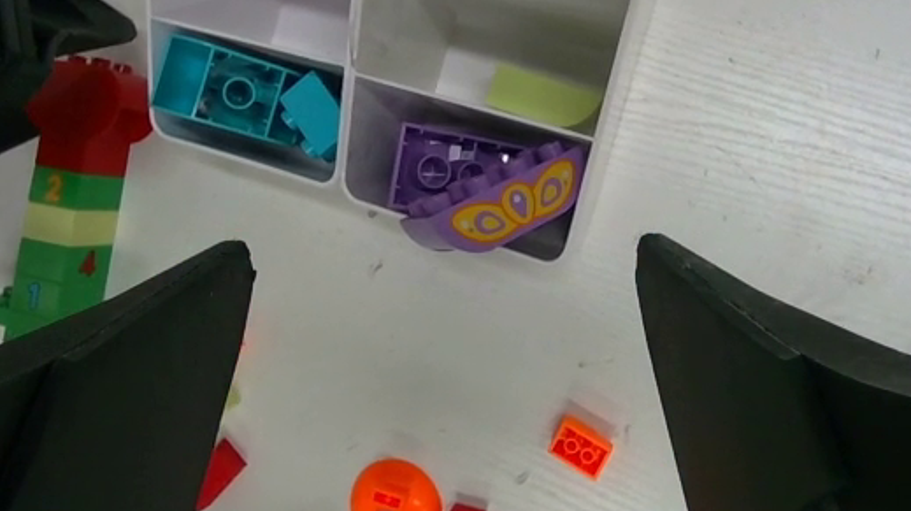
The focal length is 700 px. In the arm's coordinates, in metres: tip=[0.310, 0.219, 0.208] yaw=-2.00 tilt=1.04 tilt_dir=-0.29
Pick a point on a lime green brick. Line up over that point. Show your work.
Lime green brick: pixel (64, 188)
Where the gripper would land: (529, 258)
Gap right in the picture ≈ -0.249 m
Gap up in the picture ≈ 0.040 m
Picture right, in the arm's axes = (cos(yaw), sin(yaw)) = (cos(-2.00), sin(-2.00)) = (-0.416, -0.909)
Picture up, in the arm's axes = (-sin(yaw), cos(yaw)) = (0.909, -0.416)
Move = gap right × picture right + gap up × picture up = -0.249 × (-0.416, -0.909) + 0.040 × (0.909, -0.416) = (0.140, 0.210) m
New position = tip + move = (0.310, 0.219) + (0.140, 0.210) = (0.450, 0.429) m
Length of the move = √(0.140² + 0.210²) = 0.252 m
Already lined up (within 0.02 m)? 0.252 ≥ 0.02, so no
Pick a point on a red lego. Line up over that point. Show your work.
Red lego: pixel (578, 446)
Where the gripper would land: (529, 258)
Gap right in the picture ≈ 0.010 m
Gap up in the picture ≈ -0.082 m
Picture right, in the arm's axes = (cos(yaw), sin(yaw)) = (cos(-2.00), sin(-2.00)) = (-0.416, -0.909)
Picture up, in the arm's axes = (-sin(yaw), cos(yaw)) = (0.909, -0.416)
Move = gap right × picture right + gap up × picture up = 0.010 × (-0.416, -0.909) + (-0.082) × (0.909, -0.416) = (-0.079, 0.025) m
New position = tip + move = (0.310, 0.219) + (-0.079, 0.025) = (0.231, 0.244) m
Length of the move = √((-0.079)² + 0.025²) = 0.083 m
Already lined up (within 0.02 m)? 0.083 ≥ 0.02, so no
